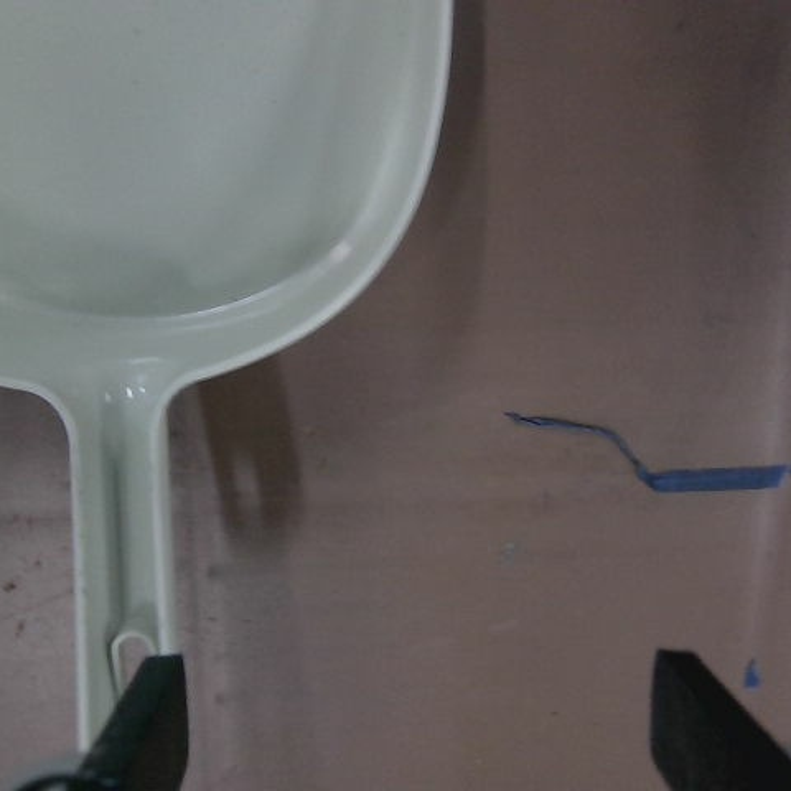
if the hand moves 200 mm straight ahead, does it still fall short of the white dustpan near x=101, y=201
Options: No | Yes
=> No
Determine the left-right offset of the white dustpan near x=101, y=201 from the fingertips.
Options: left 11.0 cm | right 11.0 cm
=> left 11.0 cm
